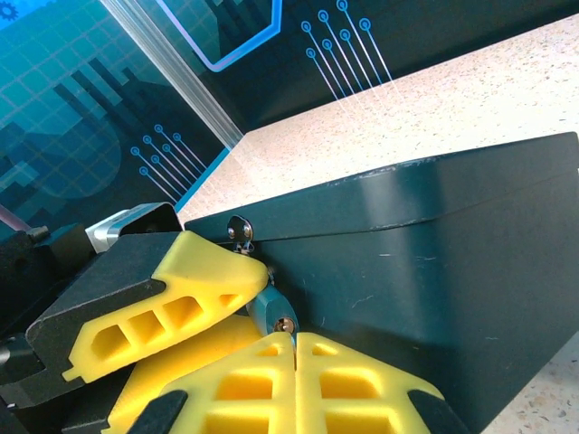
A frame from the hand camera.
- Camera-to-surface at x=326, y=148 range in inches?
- 19.7 inches.
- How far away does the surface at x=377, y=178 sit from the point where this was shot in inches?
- 3.3 inches.
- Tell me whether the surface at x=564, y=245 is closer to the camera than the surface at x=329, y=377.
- No.
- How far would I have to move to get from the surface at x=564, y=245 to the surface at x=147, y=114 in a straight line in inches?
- 30.5 inches.
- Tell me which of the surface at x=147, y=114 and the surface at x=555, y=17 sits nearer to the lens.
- The surface at x=555, y=17.
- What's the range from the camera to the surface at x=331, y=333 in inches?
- 4.6 inches.
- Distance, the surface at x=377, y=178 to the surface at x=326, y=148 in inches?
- 16.8 inches.
